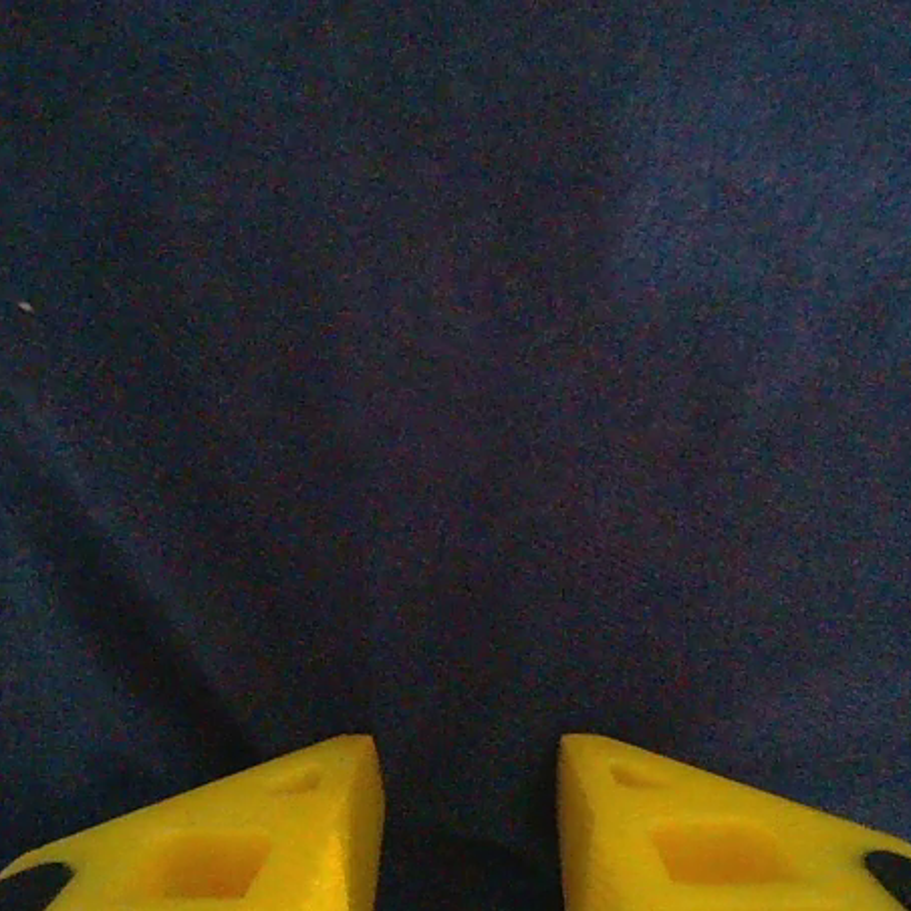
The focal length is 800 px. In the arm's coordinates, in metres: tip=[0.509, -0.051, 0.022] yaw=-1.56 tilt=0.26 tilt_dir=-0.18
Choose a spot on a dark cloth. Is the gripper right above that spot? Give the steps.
Dark cloth: pixel (450, 363)
Where the gripper would land: (463, 777)
Error right in the image: about 0.000 m
Error up in the image: about 0.048 m
Image right, in the arm's axes = (cos(yaw), sin(yaw)) = (cos(-1.56), sin(-1.56)) = (0.011, -1.000)
Image up, in the arm's axes = (-sin(yaw), cos(yaw)) = (1.000, 0.011)
Move = error right * image right + error up * image up = 0.000 * (0.011, -1.000) + 0.048 * (1.000, 0.011) = (0.048, 0.001) m
Target = tip + move = (0.509, -0.051) + (0.048, 0.001) = (0.557, -0.050) m
Length of the move = sqrt(0.048^2 + 0.001^2) = 0.048 m
Lined up (within 0.02 m)? 0.048 >= 0.02, so no
